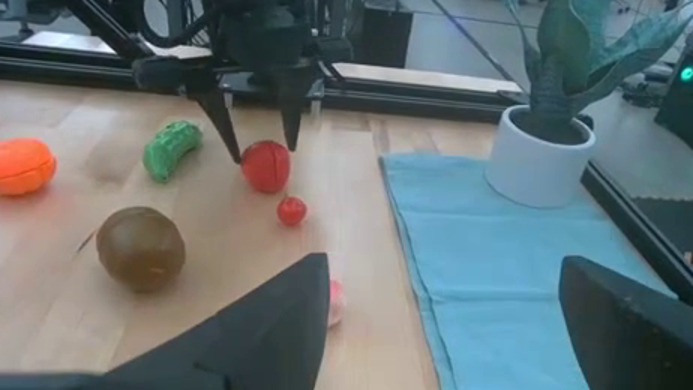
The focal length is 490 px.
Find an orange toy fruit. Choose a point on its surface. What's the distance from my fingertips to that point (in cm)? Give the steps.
Where the fingertips would meet: pixel (441, 289), depth ~ 10.9 cm
Orange toy fruit: pixel (14, 165), depth ~ 37.8 cm
Ahead = object depth - fingertip depth = 37.8 - 10.9 = 26.9 cm
Right of the fingertips ~ -30.8 cm
Down from the fingertips ~ -5.0 cm
Total distance = sqrt(ahead**2 + right**2 + down**2) = sqrt(26.9**2 + (-30.8)**2 + (-5.0)**2) = 41.2 cm
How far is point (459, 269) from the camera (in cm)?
40.3
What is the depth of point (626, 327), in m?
0.08
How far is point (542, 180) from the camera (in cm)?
49.1
